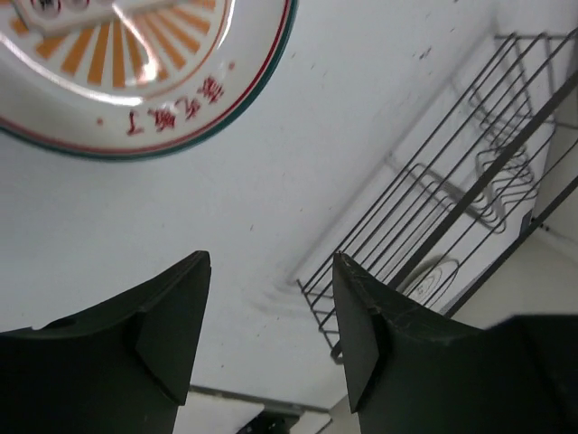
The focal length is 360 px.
Need depth of the point at (29,40) from the camera. Answer in cm. Write numbers in words.
eighteen centimetres
How far does the point at (118,94) sit from the point at (283,52) (cm)? Write numbers in words.
twelve centimetres
Estimate how far from the lens the point at (400,247) is. Answer in cm. Write numbers in words.
fifty-seven centimetres
The point at (264,140) — depth (cm)? Write numbers in words.
thirty centimetres
Out of the point at (283,52) and the point at (331,113), which one is the farther away?
the point at (331,113)
